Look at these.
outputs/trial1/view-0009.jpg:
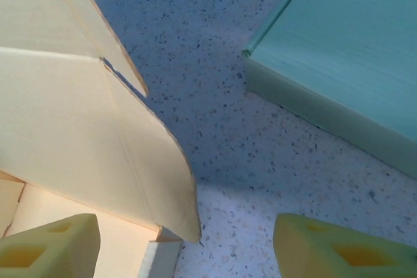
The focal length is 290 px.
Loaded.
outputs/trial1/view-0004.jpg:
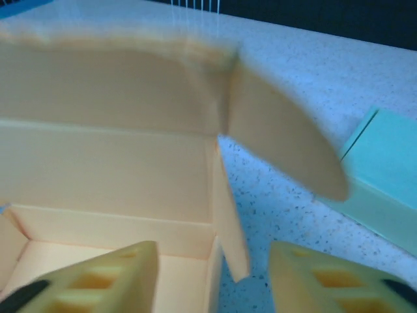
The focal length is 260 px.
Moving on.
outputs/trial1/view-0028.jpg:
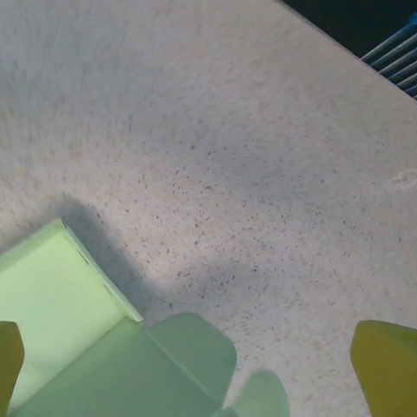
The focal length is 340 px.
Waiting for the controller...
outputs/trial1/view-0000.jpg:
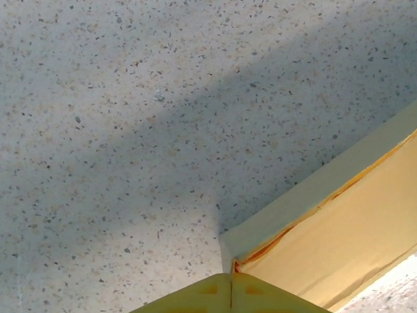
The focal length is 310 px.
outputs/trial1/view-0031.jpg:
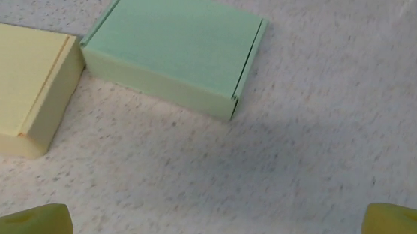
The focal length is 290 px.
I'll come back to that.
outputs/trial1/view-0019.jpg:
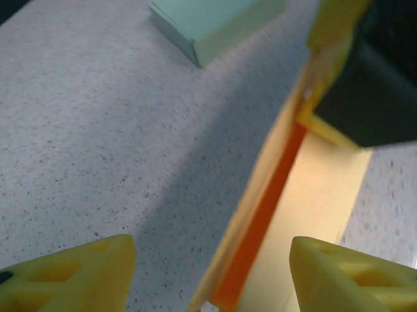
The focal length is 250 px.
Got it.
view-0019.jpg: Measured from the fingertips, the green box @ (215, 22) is 11 inches away.
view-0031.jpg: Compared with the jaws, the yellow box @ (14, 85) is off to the left.
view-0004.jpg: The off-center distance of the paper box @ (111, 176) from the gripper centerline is 2 inches left.
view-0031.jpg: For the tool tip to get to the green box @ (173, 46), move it 1 inch left, 0 inches up and 8 inches forward.
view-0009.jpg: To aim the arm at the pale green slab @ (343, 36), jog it 3 inches right and 2 inches up.
